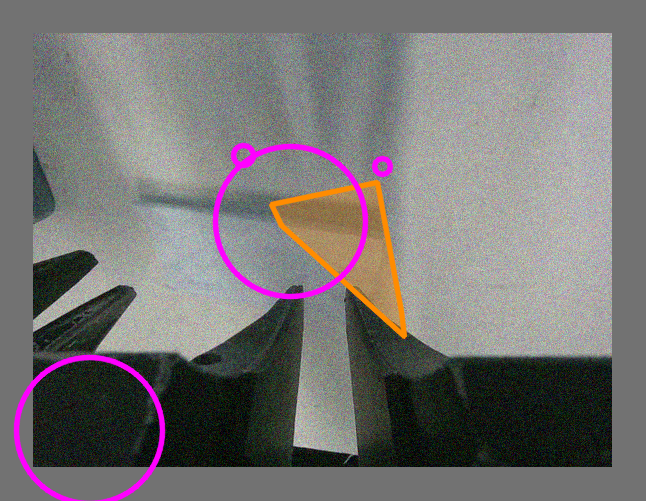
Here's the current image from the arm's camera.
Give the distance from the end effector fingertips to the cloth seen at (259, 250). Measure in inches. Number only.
2.6

